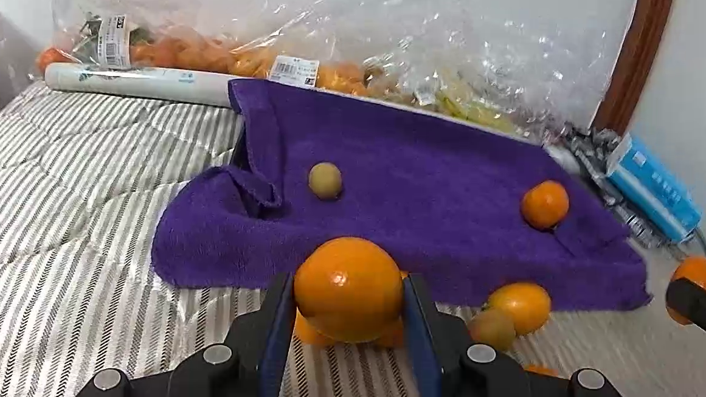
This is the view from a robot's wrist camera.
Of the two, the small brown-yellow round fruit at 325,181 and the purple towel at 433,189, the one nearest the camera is the small brown-yellow round fruit.
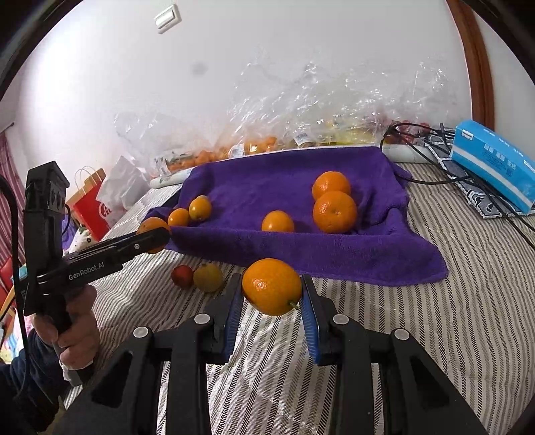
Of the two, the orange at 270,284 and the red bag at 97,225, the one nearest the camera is the orange.
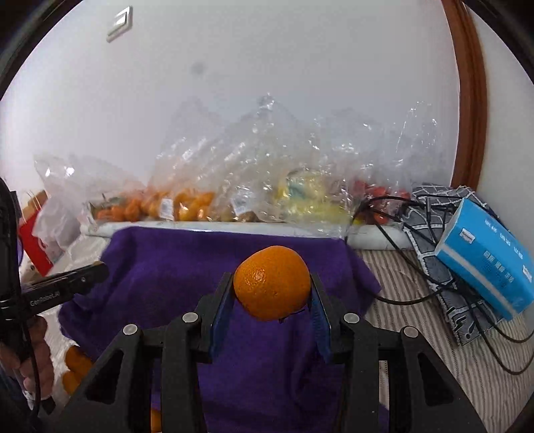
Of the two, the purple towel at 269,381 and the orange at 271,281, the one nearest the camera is the orange.
